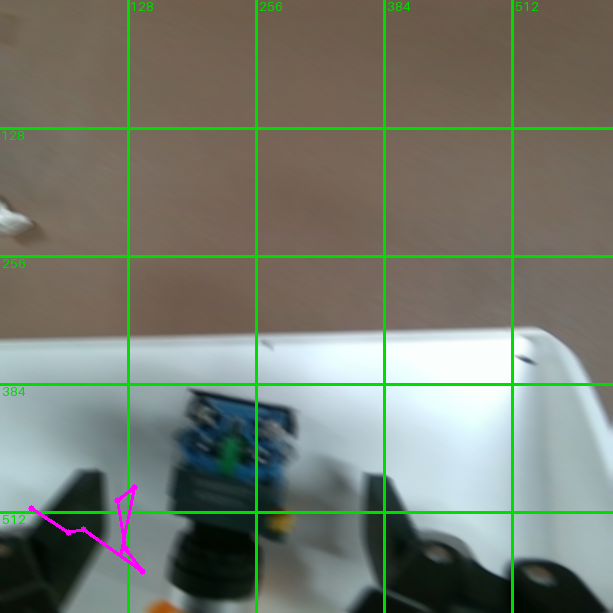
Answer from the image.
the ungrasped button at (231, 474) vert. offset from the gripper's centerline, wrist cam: Up 0.7 cm.
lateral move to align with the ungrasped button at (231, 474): Left 0.2 cm.
